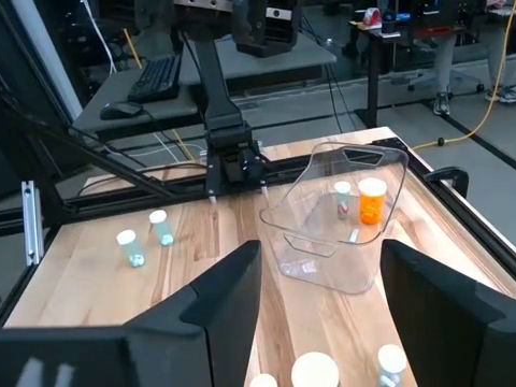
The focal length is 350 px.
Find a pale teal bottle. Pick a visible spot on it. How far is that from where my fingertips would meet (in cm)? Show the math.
Where the fingertips would meet: at (327, 252), depth: about 10.9 cm
Pale teal bottle: at (158, 216), depth: about 58.2 cm
Ahead = object depth - fingertip depth = 58.2 - 10.9 = 47.3 cm
Right of the fingertips: about -23.7 cm
Down from the fingertips: about 2.1 cm
Straight-line distance = sqrt(ahead^2 + right^2 + down^2) = sqrt(47.3^2 + (-23.7)^2 + 2.1^2) = 52.9 cm
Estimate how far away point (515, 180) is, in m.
2.083
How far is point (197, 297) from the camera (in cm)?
6.8
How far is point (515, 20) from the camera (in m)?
2.216
